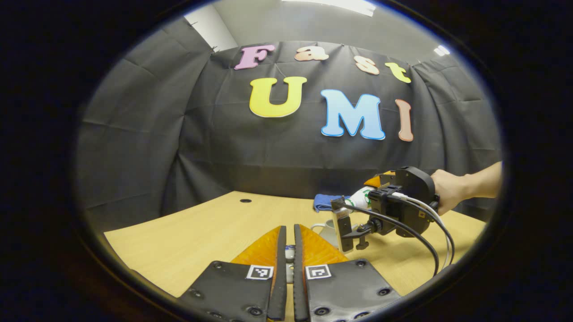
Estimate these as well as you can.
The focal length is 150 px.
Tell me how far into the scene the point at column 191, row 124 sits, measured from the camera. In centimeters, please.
Around 78.6cm.
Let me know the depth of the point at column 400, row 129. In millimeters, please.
Around 669mm.
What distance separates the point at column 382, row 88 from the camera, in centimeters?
Around 68.1cm.
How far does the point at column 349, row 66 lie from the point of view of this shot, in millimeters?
Around 710mm.
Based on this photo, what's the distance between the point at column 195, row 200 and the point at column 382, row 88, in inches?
Around 60.7in.
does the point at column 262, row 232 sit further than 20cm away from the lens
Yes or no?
Yes.
